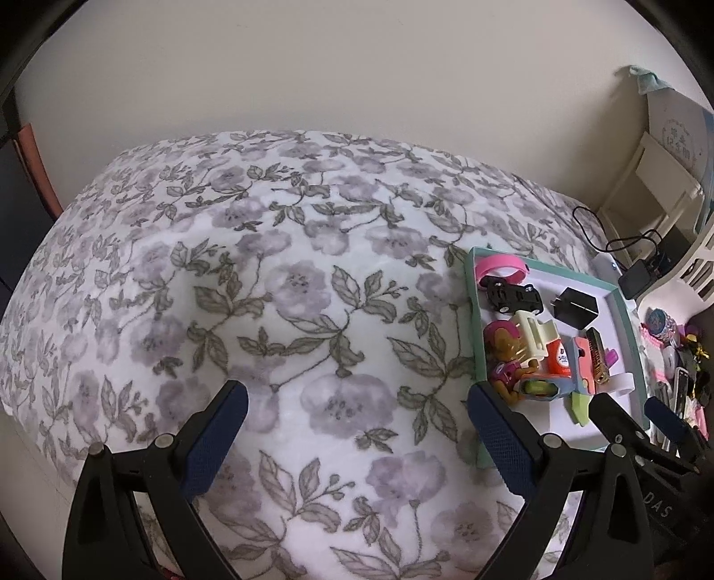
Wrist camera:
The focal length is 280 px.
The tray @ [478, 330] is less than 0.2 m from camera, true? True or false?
false
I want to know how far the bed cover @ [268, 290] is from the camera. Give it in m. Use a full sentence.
Along the camera's viewing axis, the bed cover @ [268, 290] is 0.274 m out.
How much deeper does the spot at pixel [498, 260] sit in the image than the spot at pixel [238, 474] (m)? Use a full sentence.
The extra depth of the spot at pixel [498, 260] over the spot at pixel [238, 474] is 0.076 m.
